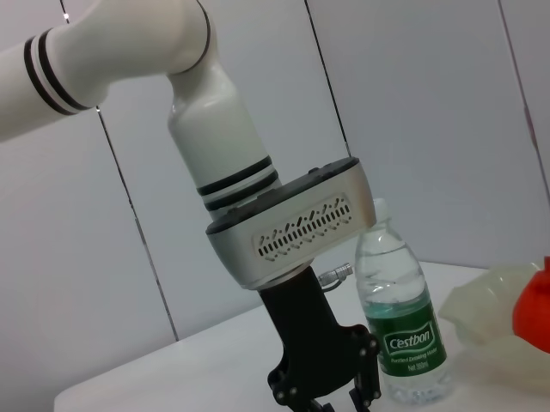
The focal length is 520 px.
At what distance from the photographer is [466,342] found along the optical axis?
453 millimetres

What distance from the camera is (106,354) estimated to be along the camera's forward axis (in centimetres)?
84.3

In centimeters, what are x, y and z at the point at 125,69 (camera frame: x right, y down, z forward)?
(-10.6, -9.4, 35.8)

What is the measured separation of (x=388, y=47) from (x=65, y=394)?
707mm

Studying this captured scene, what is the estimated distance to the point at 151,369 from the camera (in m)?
0.767

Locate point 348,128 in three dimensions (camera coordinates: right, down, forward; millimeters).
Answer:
(125, -146, 960)

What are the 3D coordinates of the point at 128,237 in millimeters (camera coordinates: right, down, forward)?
(-248, 49, 851)

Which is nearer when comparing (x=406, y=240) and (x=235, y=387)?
(x=235, y=387)

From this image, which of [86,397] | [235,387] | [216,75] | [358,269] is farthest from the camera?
[86,397]

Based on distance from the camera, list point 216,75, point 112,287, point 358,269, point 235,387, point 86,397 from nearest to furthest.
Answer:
1. point 216,75
2. point 358,269
3. point 235,387
4. point 86,397
5. point 112,287

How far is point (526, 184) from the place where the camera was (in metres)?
0.654

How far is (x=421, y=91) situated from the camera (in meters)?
0.763

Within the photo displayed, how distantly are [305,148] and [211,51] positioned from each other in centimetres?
58.6

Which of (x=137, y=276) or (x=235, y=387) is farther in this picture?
(x=137, y=276)

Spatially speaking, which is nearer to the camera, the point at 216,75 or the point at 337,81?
the point at 216,75

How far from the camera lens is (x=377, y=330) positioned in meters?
0.457

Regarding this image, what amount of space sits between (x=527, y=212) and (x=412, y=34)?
0.292 m

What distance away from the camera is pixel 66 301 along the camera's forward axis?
82.1cm

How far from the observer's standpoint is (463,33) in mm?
665

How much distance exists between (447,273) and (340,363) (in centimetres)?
46.9

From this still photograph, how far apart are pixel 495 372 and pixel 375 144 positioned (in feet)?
1.654

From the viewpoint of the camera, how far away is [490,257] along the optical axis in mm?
752

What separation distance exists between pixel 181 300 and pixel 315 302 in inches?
22.02
